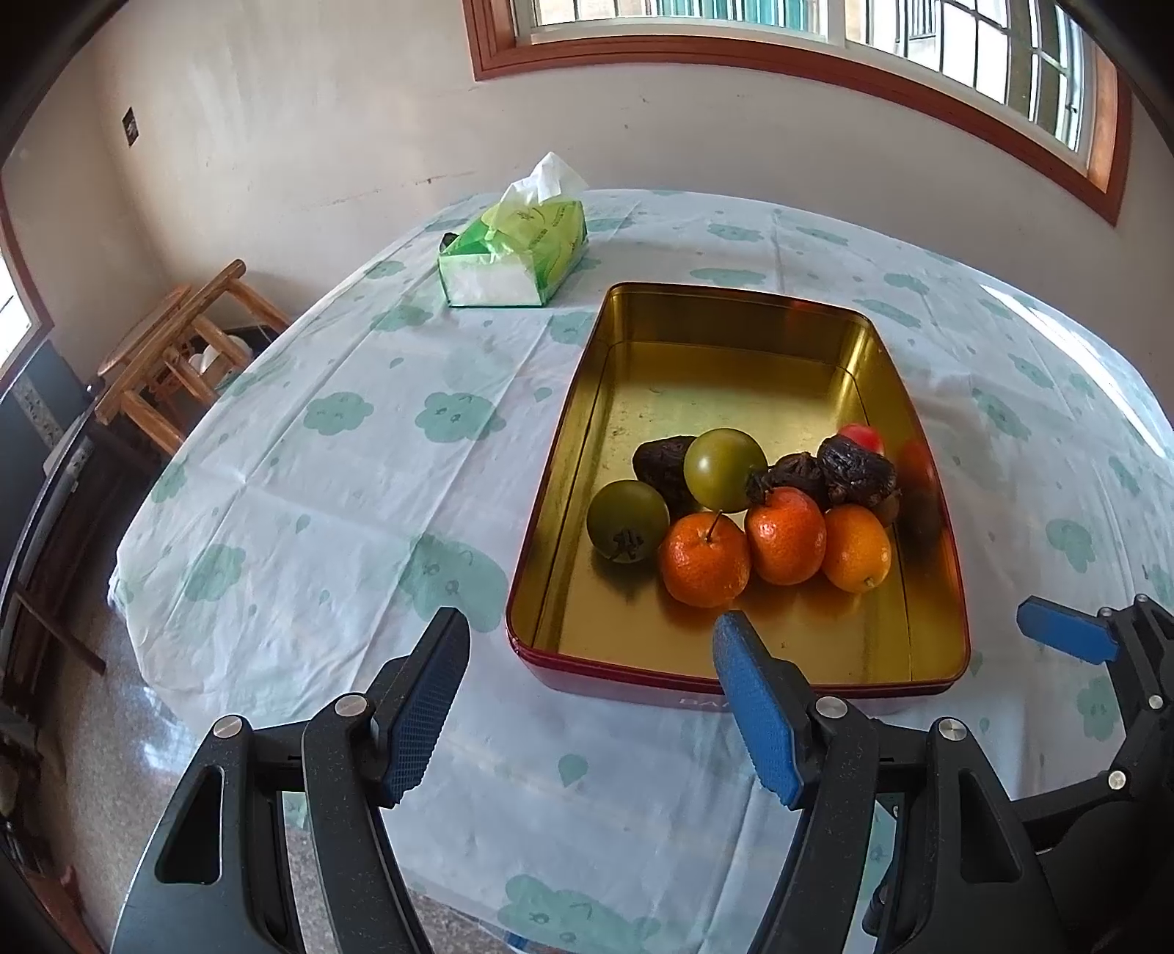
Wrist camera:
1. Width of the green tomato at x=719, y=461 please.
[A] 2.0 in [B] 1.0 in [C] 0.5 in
B
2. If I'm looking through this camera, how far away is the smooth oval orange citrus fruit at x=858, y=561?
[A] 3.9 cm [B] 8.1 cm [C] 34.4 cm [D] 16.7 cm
D
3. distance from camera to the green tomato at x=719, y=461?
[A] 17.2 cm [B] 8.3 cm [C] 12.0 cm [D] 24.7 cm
A
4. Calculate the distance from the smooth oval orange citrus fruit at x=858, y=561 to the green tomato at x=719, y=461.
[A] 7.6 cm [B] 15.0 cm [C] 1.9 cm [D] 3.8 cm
A
